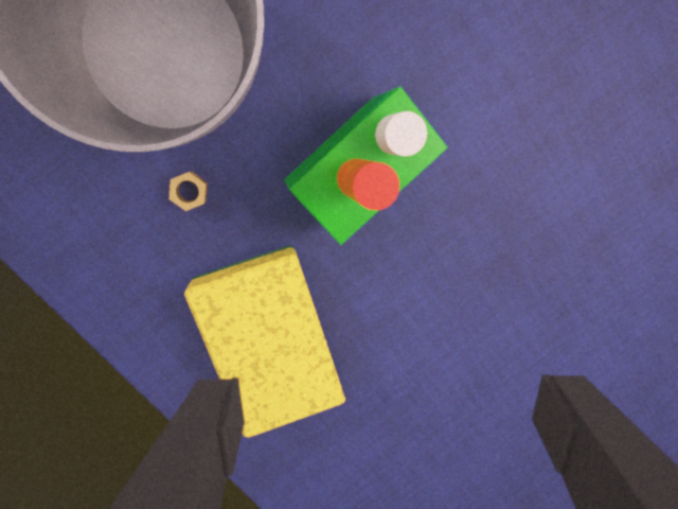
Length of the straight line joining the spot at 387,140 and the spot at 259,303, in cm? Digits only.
12
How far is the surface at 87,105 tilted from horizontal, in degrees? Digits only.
81
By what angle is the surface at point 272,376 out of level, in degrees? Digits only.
0
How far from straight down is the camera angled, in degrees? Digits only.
16
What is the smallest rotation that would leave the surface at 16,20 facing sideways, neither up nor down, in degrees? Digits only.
4
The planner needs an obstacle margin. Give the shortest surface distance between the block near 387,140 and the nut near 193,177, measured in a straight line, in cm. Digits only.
4
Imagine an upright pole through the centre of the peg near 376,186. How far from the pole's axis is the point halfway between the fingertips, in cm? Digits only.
4
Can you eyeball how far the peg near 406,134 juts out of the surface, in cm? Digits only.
2
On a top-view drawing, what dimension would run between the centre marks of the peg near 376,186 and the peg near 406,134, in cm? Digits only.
3
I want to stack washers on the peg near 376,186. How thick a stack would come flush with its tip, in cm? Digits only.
4
